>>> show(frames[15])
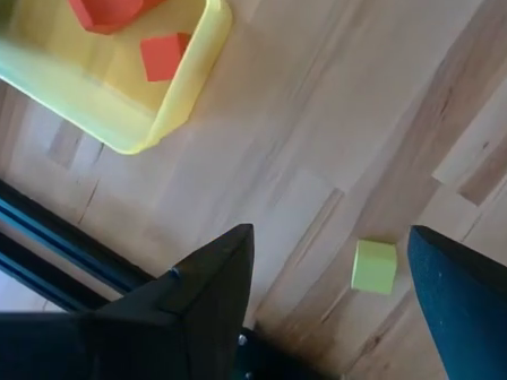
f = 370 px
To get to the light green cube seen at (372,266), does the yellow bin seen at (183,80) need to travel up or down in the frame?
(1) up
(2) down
2
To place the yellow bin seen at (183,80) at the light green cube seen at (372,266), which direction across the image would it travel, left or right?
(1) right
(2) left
1
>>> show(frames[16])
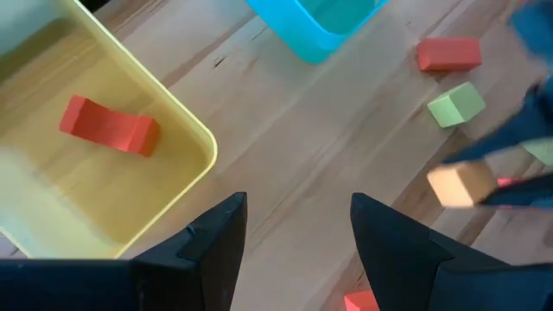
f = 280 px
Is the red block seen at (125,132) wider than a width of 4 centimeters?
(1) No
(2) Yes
1
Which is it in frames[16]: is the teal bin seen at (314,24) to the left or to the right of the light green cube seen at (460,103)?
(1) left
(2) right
1
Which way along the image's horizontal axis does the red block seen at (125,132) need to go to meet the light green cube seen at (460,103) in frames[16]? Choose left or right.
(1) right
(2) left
1
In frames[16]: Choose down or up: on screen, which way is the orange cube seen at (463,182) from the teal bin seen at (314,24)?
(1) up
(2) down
2
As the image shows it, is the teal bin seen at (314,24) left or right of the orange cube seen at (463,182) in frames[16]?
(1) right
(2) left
2
